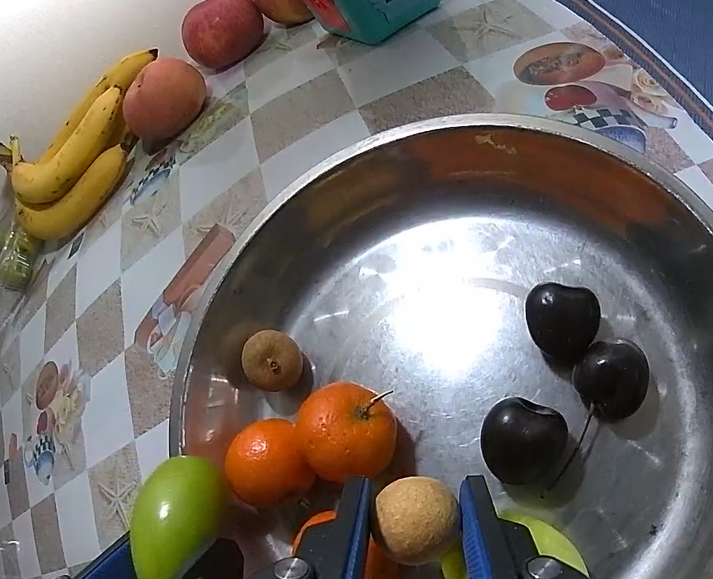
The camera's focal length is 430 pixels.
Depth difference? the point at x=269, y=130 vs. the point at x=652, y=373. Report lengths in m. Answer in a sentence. Subtracting the depth of the point at x=652, y=373 from that of the point at x=269, y=130 gives 0.140 meters.
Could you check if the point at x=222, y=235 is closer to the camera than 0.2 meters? no
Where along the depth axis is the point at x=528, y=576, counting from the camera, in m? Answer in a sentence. The z-distance from the camera to the point at x=528, y=576 is 0.063 meters.
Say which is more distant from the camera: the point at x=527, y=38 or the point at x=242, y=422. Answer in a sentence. Of the point at x=527, y=38 and the point at x=242, y=422, the camera is farther from the point at x=527, y=38.
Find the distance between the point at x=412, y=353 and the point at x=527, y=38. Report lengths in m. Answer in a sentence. The point at x=527, y=38 lies at a distance from the point at x=412, y=353 of about 0.200 meters.
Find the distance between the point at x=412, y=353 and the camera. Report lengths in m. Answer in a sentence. The point at x=412, y=353 appears at a camera distance of 0.167 meters.
